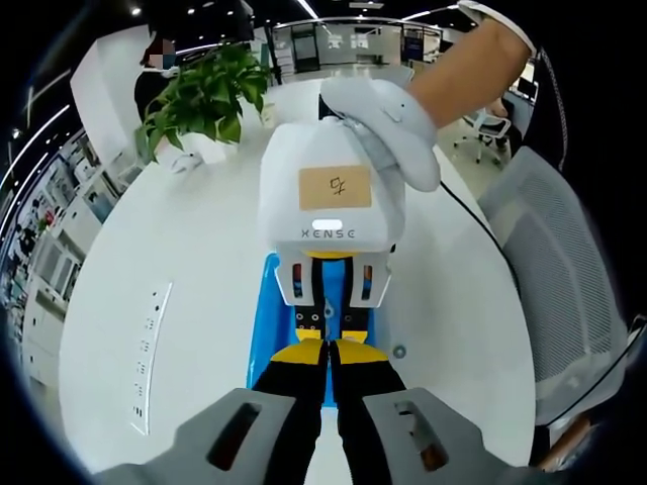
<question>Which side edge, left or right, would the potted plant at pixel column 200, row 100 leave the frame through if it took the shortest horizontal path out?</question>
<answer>left</answer>
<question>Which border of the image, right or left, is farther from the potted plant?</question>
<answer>right</answer>
